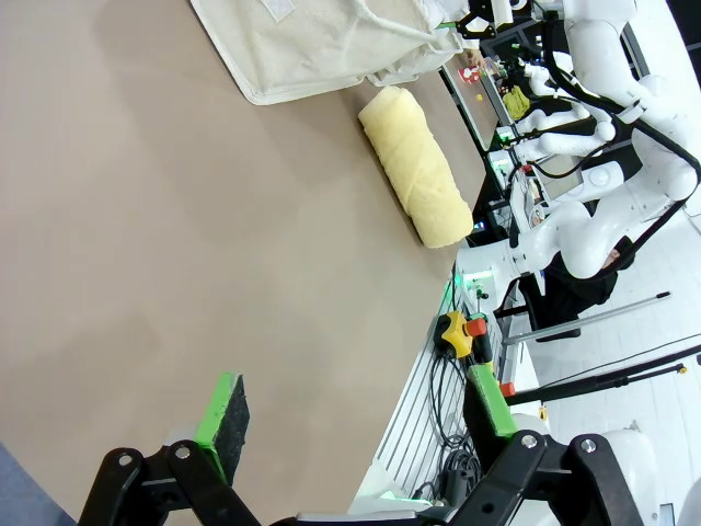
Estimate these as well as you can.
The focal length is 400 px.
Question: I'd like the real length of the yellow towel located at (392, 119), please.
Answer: approx. 0.218 meters

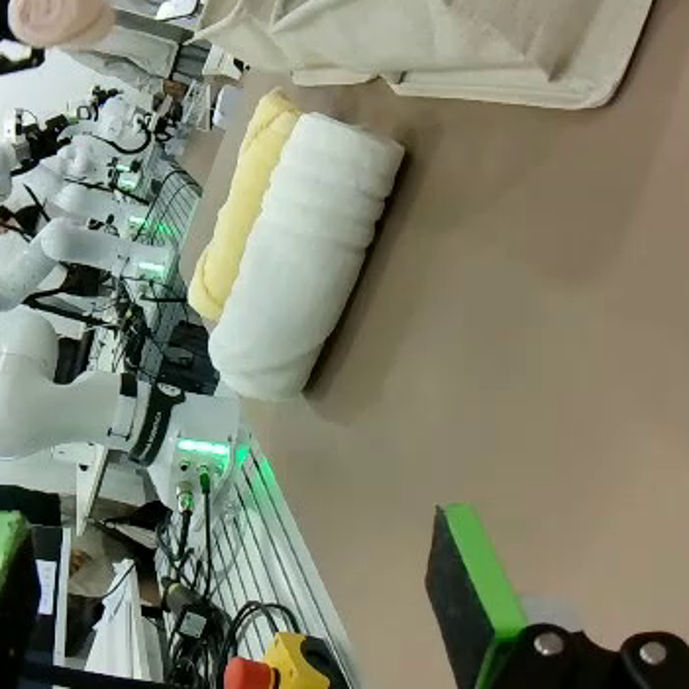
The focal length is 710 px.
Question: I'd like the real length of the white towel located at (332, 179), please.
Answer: approx. 0.205 meters

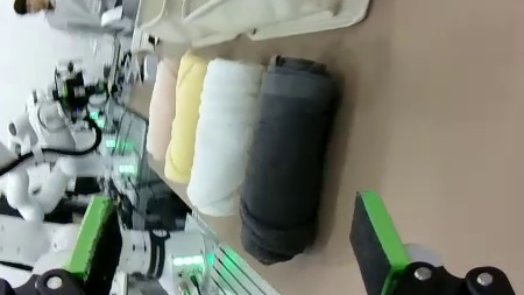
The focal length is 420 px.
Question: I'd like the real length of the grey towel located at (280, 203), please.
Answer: approx. 0.208 meters

